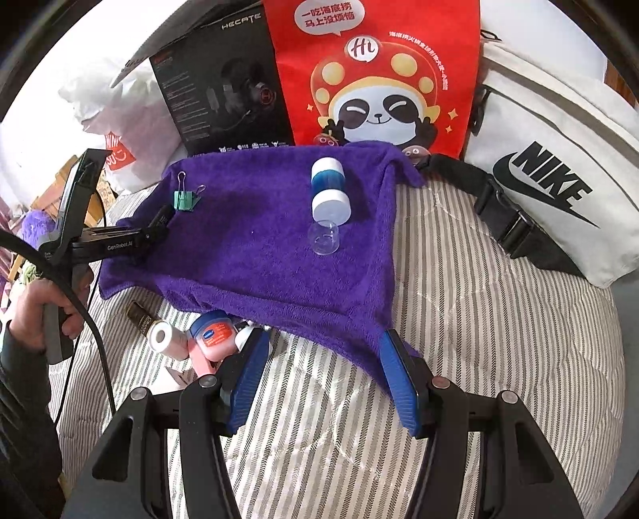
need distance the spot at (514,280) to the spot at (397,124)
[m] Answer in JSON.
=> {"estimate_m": 0.215}
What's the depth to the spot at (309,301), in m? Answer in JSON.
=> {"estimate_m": 0.196}
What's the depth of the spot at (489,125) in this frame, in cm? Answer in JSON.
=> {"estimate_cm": 19.8}
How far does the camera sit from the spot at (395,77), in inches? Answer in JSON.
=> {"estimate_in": 7.7}
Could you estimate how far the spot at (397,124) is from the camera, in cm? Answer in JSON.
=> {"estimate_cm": 24.5}
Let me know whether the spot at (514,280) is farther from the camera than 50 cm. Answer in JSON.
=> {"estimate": false}
